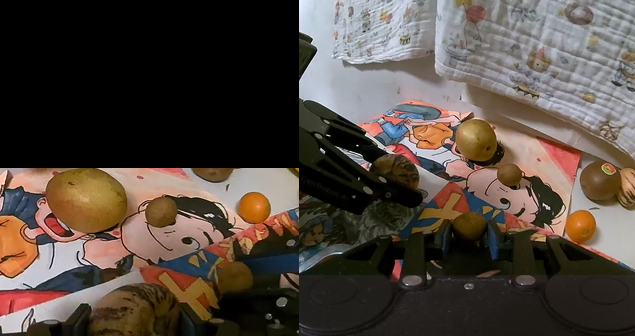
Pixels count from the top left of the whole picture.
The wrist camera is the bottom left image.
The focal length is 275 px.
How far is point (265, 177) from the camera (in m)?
0.359
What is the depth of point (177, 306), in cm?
14.1
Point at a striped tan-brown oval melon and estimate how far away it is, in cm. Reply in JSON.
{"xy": [133, 329], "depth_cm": 12.2}
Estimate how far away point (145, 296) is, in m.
0.134
